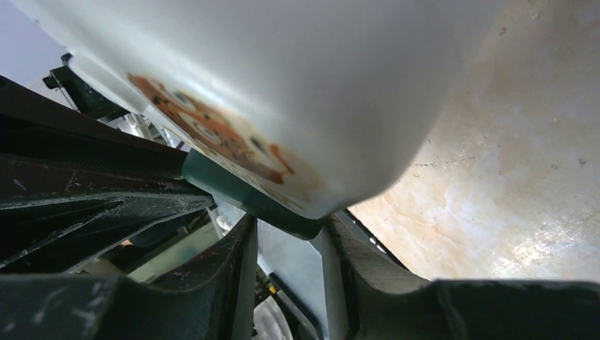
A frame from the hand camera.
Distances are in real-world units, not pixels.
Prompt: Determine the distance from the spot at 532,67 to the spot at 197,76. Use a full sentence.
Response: The spot at 532,67 and the spot at 197,76 sit about 4.5 in from each other.

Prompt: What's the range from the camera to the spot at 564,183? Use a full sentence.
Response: Seen from the camera, the spot at 564,183 lies at a depth of 4.6 in.

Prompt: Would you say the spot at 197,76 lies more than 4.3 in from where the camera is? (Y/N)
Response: N.

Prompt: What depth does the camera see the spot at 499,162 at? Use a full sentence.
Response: The distance between the lens and the spot at 499,162 is 5.3 in.

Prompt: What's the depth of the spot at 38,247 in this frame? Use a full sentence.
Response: The spot at 38,247 is at a depth of 4.3 in.

